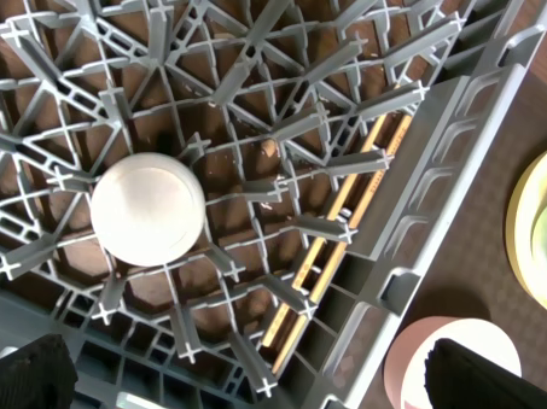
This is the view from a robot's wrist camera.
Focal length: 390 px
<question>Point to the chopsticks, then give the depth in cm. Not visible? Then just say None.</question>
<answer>(366, 198), 32.6 centimeters</answer>
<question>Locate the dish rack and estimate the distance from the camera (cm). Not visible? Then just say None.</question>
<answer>(428, 145), 30.3 centimeters</answer>
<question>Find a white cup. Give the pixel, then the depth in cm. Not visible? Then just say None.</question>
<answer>(147, 209), 19.6 centimeters</answer>
